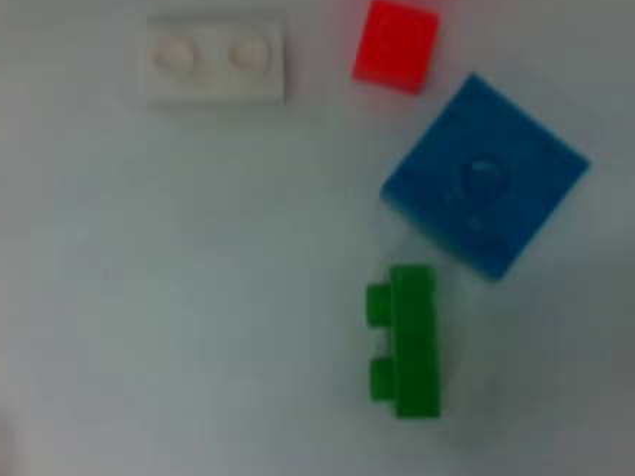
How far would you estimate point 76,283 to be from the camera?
0.629 ft

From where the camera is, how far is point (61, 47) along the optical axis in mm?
197

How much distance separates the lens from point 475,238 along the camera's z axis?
0.188 m

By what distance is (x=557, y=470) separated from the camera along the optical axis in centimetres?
19.2

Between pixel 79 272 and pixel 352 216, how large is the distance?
61 millimetres

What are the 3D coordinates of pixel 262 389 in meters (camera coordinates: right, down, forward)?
(-0.012, 0.033, 0.191)

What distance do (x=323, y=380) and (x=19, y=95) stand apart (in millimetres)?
93

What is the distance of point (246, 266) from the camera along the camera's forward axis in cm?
19.4

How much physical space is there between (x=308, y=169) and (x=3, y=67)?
72 millimetres

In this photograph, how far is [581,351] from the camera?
195mm

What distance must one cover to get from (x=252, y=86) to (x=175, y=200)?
0.030 m

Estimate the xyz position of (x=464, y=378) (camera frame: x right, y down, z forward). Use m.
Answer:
(0.032, 0.031, 0.194)

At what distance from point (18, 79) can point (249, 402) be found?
88 mm

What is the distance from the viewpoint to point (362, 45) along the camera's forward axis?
0.192m

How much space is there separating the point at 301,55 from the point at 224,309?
60 mm

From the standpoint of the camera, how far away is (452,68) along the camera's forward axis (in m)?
0.201

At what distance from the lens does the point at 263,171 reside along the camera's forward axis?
0.196m

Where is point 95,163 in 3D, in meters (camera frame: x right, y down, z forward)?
(-0.049, -0.017, 0.195)
